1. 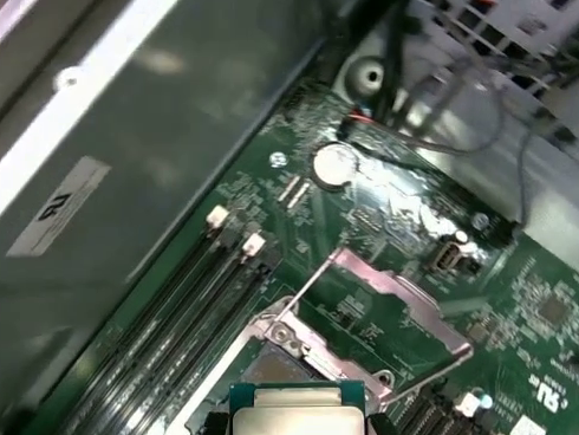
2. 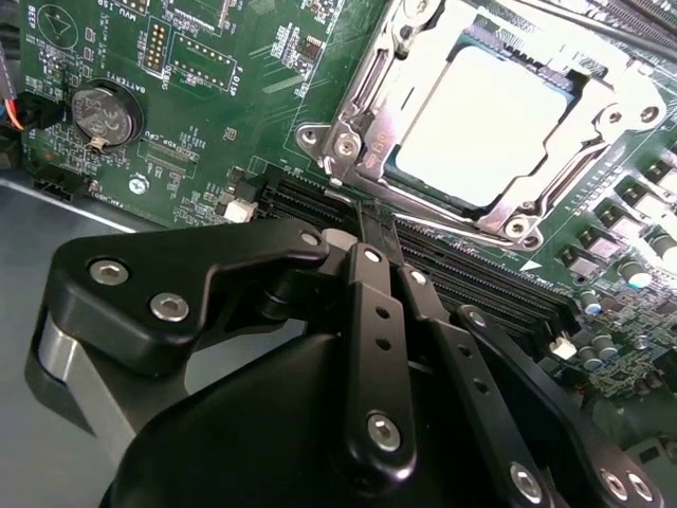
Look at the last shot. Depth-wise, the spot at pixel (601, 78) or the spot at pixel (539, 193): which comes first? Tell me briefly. the spot at pixel (601, 78)
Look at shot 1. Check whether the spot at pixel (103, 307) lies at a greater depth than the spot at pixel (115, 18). yes
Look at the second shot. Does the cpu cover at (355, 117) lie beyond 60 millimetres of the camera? yes
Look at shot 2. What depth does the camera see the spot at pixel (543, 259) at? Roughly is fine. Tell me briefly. The depth is 169 millimetres.
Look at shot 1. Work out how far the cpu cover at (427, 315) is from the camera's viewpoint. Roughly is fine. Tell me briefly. I'd say 221 millimetres.
